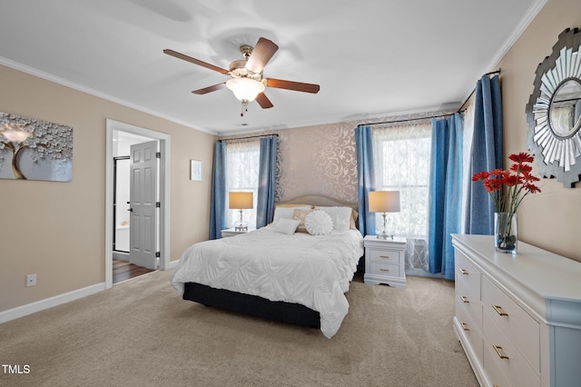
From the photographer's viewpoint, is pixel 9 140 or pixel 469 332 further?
pixel 9 140

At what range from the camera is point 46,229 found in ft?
9.05

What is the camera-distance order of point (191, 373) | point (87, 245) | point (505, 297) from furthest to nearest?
point (87, 245), point (191, 373), point (505, 297)

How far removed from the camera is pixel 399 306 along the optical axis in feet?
9.06

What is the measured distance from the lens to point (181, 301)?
291 centimetres

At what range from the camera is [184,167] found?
15.1ft

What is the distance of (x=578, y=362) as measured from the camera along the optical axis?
0.84 metres

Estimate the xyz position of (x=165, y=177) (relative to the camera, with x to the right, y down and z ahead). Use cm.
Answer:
(-211, -27, 419)

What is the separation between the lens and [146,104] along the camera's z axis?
3.69m

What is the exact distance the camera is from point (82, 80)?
2.91 metres

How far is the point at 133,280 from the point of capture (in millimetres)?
3688

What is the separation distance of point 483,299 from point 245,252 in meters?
1.85

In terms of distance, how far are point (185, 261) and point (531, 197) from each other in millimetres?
3096

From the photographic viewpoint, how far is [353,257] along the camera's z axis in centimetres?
289

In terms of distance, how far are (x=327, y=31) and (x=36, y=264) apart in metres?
3.76

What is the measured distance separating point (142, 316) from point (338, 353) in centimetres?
199

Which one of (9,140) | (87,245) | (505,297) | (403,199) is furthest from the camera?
(403,199)

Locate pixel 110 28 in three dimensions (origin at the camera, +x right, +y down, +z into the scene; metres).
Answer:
(-1.47, -1.35, 2.02)

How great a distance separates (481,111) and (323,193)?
2.50m

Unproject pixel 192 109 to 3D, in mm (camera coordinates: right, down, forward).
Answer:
(-1562, -1331, 3924)

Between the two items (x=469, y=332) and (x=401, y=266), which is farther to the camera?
(x=401, y=266)

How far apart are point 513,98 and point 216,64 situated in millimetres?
2752

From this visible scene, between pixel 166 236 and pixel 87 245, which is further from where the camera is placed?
pixel 166 236
